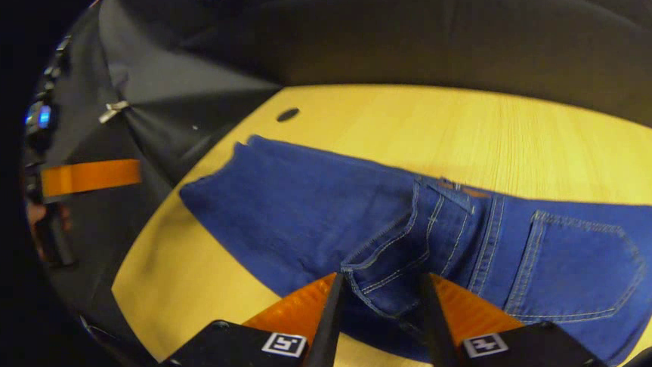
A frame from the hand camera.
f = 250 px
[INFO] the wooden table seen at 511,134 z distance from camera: 0.252m
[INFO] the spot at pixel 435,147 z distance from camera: 0.288m
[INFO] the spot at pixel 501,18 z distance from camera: 0.178m
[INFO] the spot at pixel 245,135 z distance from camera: 0.497m
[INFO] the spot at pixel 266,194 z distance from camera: 0.330m
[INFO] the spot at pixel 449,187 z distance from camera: 0.214m
